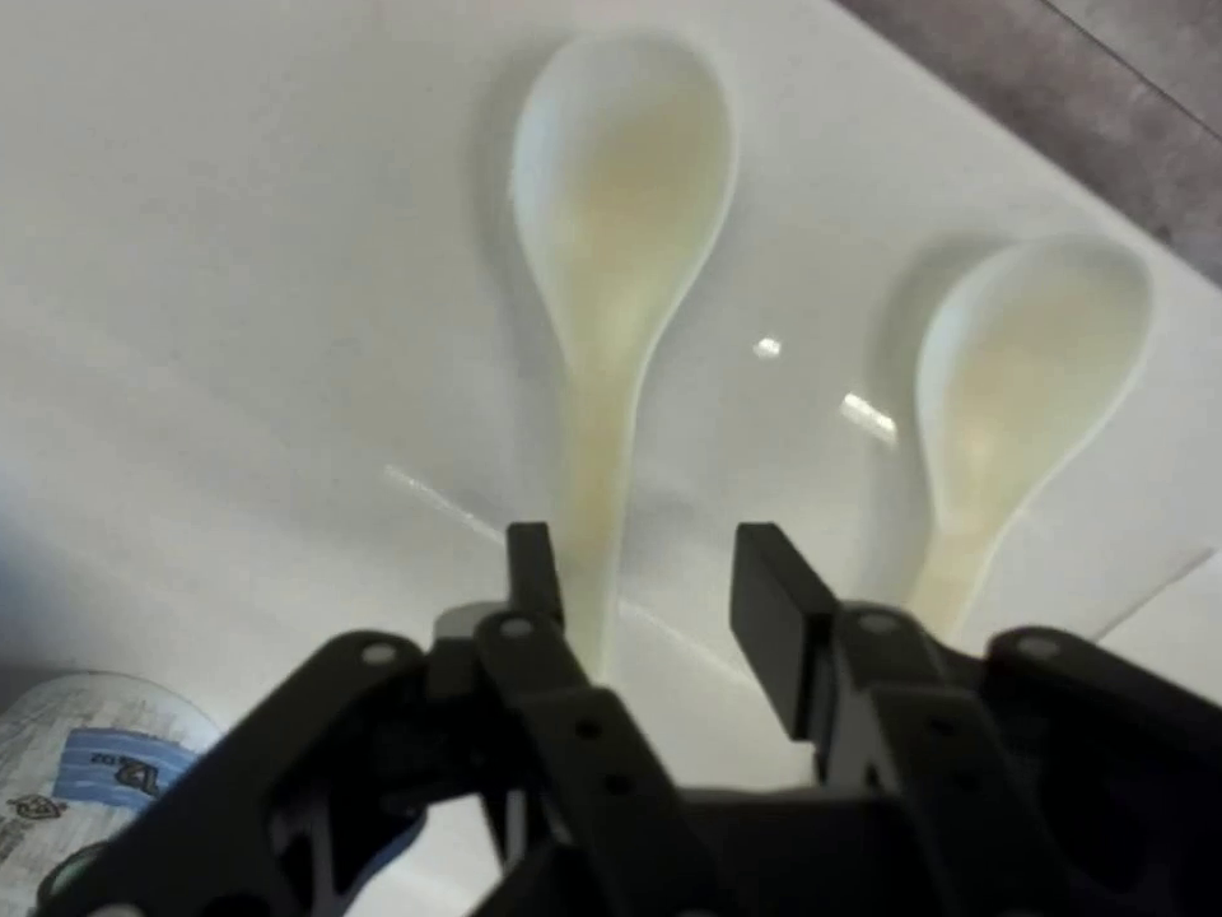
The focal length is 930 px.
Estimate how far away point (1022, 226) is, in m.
0.158
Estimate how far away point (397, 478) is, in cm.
18.9
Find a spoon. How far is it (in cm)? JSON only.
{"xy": [1036, 333], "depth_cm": 16.5}
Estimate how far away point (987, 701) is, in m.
0.118
